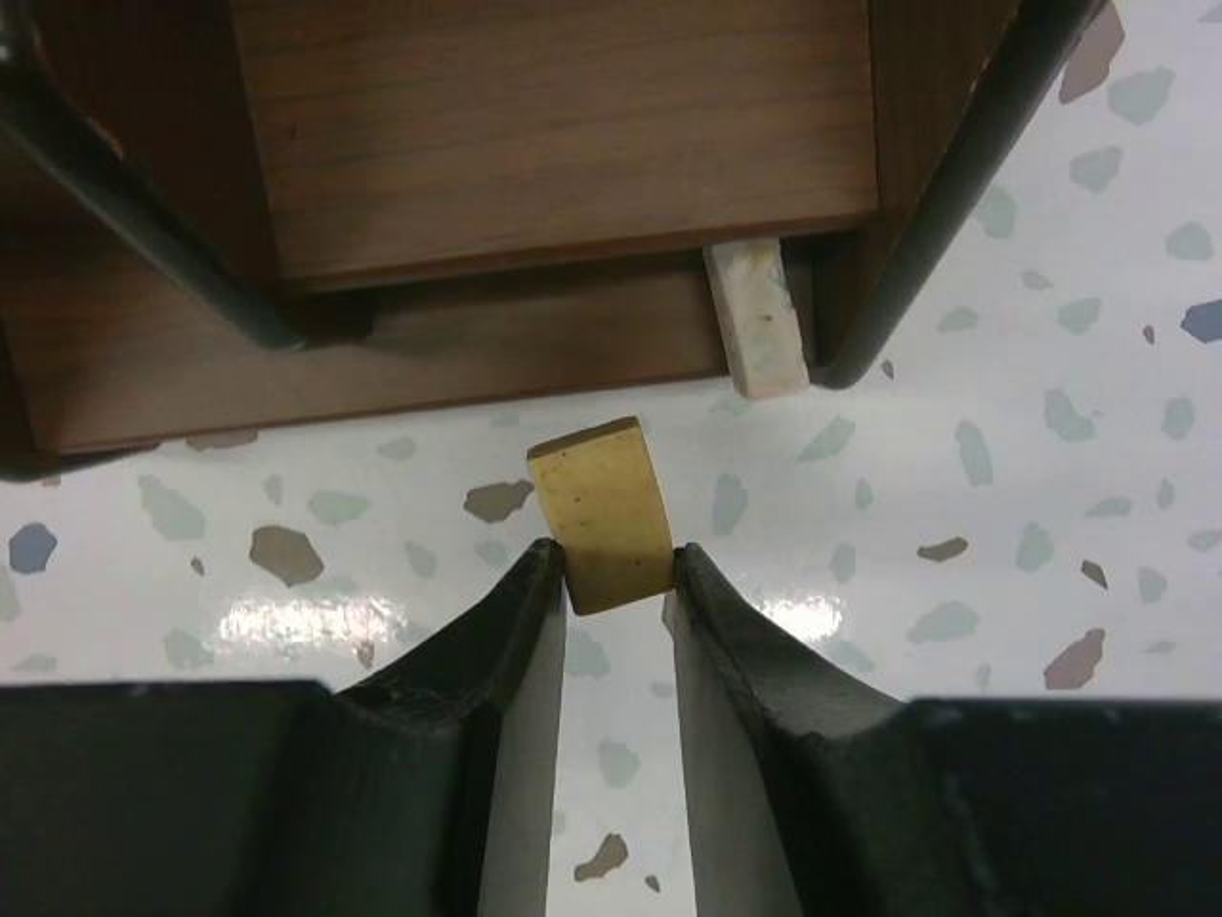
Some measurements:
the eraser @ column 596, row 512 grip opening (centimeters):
2.1
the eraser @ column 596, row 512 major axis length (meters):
0.033
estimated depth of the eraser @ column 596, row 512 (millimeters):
138
